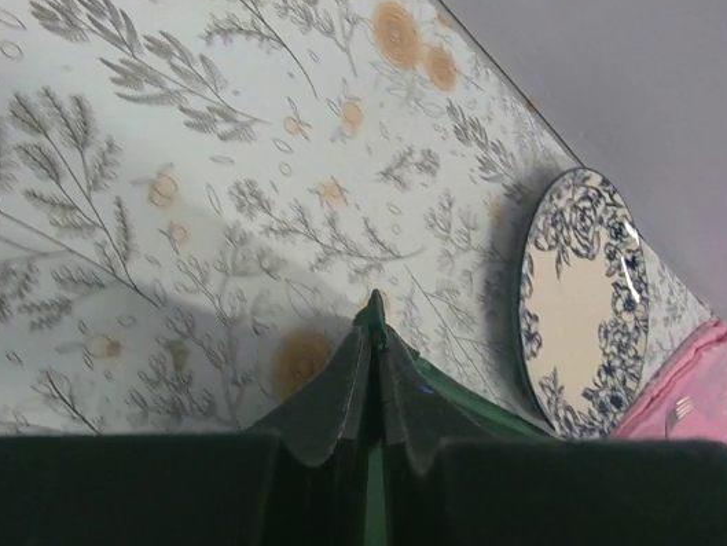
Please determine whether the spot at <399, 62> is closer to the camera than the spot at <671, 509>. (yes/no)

No

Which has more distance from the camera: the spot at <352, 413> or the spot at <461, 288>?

The spot at <461, 288> sits farther back.

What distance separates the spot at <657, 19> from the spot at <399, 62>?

My estimate is 6 inches.

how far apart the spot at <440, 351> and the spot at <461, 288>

About 2 inches.

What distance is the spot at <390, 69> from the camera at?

Roughly 12 inches from the viewpoint.

